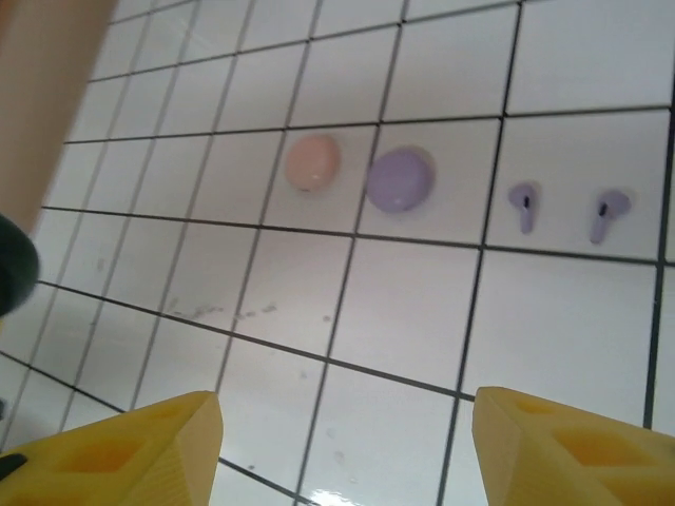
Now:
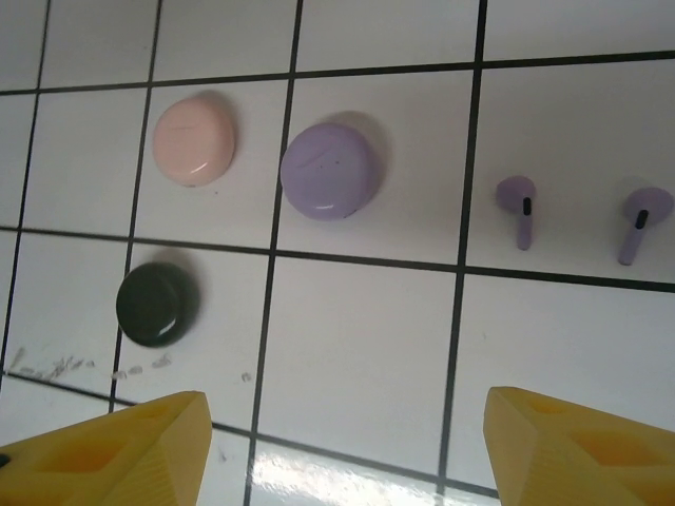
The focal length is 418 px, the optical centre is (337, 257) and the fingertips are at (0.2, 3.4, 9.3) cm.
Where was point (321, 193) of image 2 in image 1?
[390, 195]
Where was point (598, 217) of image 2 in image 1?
[578, 212]
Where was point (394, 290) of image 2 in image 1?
[435, 261]
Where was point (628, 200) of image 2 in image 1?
[598, 199]
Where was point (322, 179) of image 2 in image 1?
[392, 184]
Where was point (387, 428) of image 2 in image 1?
[421, 357]
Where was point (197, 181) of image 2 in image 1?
[311, 189]
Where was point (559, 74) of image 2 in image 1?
[556, 121]
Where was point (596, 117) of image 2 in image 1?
[579, 147]
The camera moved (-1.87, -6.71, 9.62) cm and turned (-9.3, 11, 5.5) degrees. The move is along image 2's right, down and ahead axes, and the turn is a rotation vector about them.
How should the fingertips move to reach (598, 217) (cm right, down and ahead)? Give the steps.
Match in image 1: (578, 212)
Lens distortion: small
Without the rotation = (578, 212) rotated by (9.3, -11, -5.5) degrees = (479, 130)
Disparity in x = 479 − 598 = -119 px
Pixels from centre = 479 − 337 = 142 px
Depth = (focal length × move right − pixels from centre × move ahead) ÷ disparity = (418 × (-1.87) − 142 × 9.62) ÷ (-119) = (-781.66 − 1366.04) ÷ (-119) = -2147.7 ÷ (-119) = 18.0 cm
Right of the camera ≈ 11.4 cm
Down from the camera ≈ -1.7 cm
From the fingertips = (right, down, depth) − fingertips = (11.4, -1.7, 18.0) − (0.2, 3.4, 9.3) = (11.2, -5.1, 8.7) cm
If I closed now, would that point be between the fingertips? no
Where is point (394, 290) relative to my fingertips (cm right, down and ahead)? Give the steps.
Match in image 1: (435, 261)
Lens distortion: small
Without the rotation = (435, 261) rotated by (9.3, -11, -5.5) degrees = (350, 188)
Disparity in y = 188 − 290 = -102 px
Pixels from centre = 188 − 257 = -69 px
Depth = (focal length × move down − pixels from centre × move ahead) ÷ disparity = (418 × (-6.71) − (-69) × 9.62) ÷ (-102) = (-2804.78 − (-663.78)) ÷ (-102) = -2141 ÷ (-102) = 21.0 cm
Right of the camera = (x − centre x) × depth ÷ focal length = (394 − 337) × 21.0 ÷ 418 = 2.9 cm
Down from the camera = (y − centre y) × depth ÷ focal length = (290 − 257) × 21.0 ÷ 418 = 1.7 cm
From the fingertips = (right, down, depth) − fingertips = (2.9, 1.7, 21.0) − (0.2, 3.4, 9.3) = (2.7, -1.7, 11.7) cm
If I closed now, would that point be between the fingertips? no
